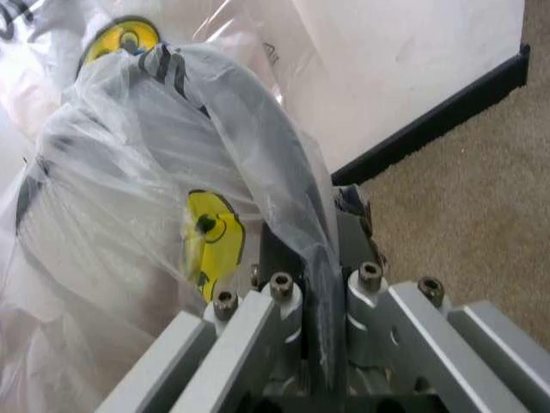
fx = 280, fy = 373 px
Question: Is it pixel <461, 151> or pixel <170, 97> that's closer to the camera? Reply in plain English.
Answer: Closer: pixel <170, 97>

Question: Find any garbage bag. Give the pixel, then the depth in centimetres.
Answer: <138, 198>, 15.4 centimetres

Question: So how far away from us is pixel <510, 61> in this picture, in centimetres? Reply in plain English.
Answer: About 45.2 centimetres from the camera.

